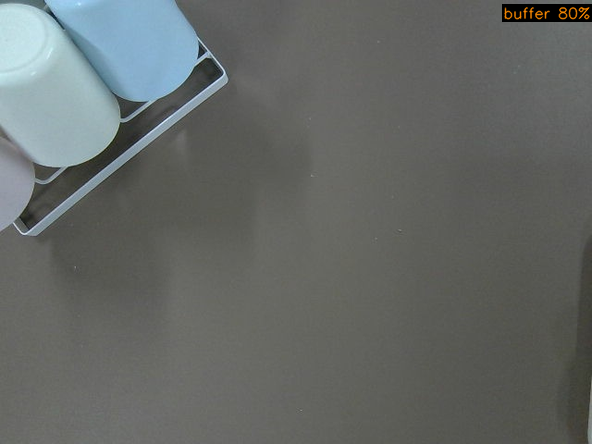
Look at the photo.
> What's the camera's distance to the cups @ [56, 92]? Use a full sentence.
From the viewpoint of this photo, the cups @ [56, 92] are 0.246 metres away.
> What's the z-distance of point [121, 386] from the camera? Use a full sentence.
The z-distance from the camera to point [121, 386] is 0.364 metres.
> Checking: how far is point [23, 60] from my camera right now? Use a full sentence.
The distance from the camera to point [23, 60] is 0.230 metres.
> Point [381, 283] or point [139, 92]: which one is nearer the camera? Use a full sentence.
When point [381, 283] and point [139, 92] are compared by distance to the camera, the closer is point [139, 92].
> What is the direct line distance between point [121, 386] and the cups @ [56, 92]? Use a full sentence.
Measured in 3D, the distance from point [121, 386] to the cups @ [56, 92] is 0.244 metres.
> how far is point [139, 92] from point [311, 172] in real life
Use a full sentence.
From point [311, 172] to point [139, 92] it is 0.154 metres.
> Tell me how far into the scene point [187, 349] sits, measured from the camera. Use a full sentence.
The camera sees point [187, 349] at a depth of 0.366 metres.
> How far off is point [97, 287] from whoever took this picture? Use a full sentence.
From the lens, point [97, 287] is about 0.373 metres away.
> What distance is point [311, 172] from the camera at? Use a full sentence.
Judging by eye, point [311, 172] is 0.379 metres from the camera.
